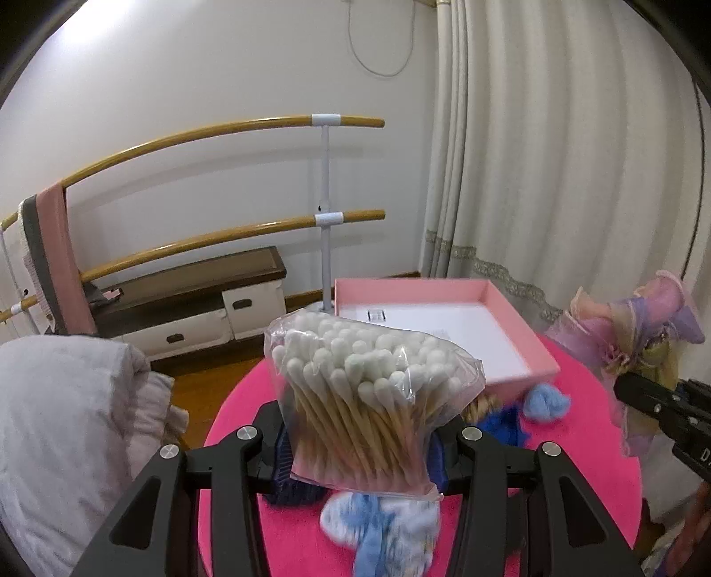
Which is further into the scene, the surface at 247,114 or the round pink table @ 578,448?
The surface at 247,114 is more distant.
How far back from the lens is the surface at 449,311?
The camera is 515 millimetres from the surface at 449,311.
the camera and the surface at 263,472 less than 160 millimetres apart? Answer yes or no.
Yes
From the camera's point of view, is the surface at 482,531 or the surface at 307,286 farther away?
The surface at 307,286, by depth.
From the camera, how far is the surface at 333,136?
Looks like 1353 millimetres.
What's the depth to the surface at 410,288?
Maybe 534 millimetres.
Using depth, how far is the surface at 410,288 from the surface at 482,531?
My estimate is 505 millimetres.
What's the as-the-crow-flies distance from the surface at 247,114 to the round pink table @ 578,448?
Somewhere around 1717 millimetres.
